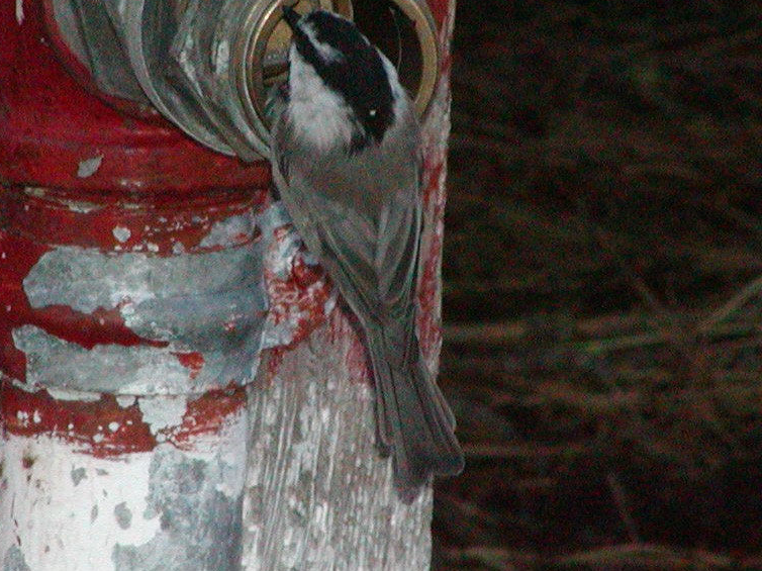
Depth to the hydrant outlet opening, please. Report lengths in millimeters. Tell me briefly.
The z-distance from the camera to the hydrant outlet opening is 741 mm.

